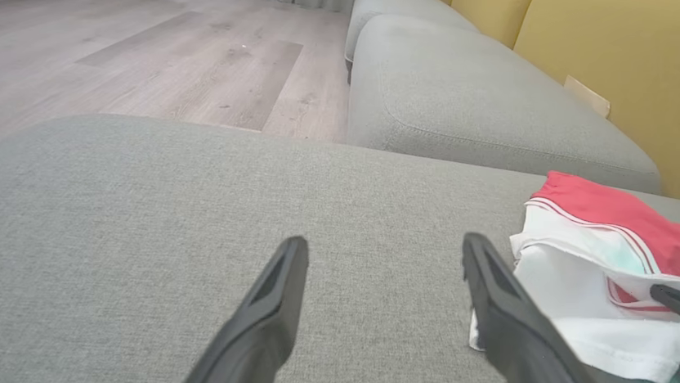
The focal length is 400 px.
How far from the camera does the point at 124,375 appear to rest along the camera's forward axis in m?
0.187

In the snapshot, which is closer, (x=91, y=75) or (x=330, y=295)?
(x=330, y=295)

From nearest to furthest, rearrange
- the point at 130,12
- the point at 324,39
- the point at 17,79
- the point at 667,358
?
the point at 667,358 → the point at 17,79 → the point at 130,12 → the point at 324,39

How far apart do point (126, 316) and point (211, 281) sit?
4.5cm

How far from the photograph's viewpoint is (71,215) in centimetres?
27.9

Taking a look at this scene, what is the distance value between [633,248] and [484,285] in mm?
260

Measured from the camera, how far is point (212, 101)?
1441 mm

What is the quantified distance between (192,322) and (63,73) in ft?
5.093

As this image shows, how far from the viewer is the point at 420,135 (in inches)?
25.19

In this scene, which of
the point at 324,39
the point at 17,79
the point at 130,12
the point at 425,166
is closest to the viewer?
the point at 425,166

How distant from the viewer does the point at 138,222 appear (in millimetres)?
279

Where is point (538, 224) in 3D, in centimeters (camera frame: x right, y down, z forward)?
(16.2, 2.7, 31.0)

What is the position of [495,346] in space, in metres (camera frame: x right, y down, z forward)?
(0.032, 0.032, 0.078)

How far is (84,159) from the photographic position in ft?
1.130

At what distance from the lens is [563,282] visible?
0.233 m

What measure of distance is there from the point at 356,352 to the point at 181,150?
0.259m

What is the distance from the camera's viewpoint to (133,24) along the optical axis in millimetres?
2087

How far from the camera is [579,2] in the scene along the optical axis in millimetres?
1142

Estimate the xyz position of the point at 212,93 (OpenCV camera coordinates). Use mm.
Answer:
(-449, -346, 1490)

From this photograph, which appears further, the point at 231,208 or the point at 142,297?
the point at 231,208

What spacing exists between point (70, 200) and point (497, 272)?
11.94 inches

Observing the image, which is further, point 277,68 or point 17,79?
point 277,68

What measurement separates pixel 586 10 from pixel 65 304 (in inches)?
53.55
